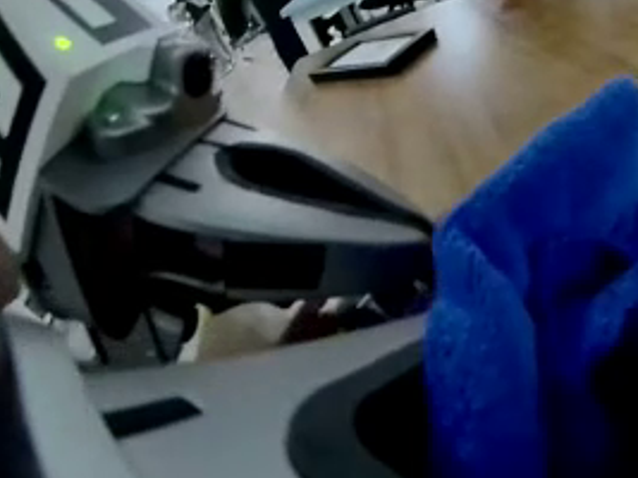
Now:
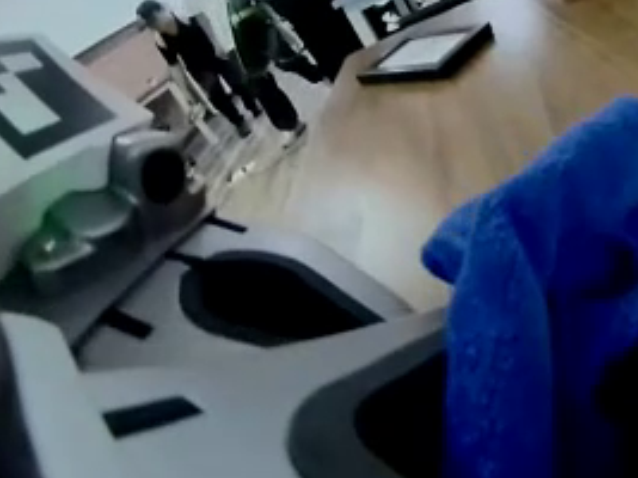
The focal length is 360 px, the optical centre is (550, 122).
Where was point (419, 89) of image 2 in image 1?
[367, 85]
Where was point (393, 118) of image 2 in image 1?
[343, 111]
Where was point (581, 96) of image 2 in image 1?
[511, 86]
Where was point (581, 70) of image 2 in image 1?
[512, 66]
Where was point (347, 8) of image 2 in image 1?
[295, 17]
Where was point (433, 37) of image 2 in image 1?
[382, 40]
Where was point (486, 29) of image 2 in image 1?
[430, 34]
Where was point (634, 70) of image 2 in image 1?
[560, 66]
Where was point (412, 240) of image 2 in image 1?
hidden
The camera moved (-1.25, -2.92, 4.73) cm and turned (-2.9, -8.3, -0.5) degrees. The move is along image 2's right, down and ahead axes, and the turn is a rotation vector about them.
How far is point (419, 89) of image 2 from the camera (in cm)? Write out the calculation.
Match in image 1: (367, 85)
Lens distortion: too large to triangulate
Depth by eye ~ 37.6 cm
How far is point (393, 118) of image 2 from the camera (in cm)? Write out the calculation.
Match in image 1: (343, 111)
Lens distortion: too large to triangulate
Depth by eye ~ 34.1 cm
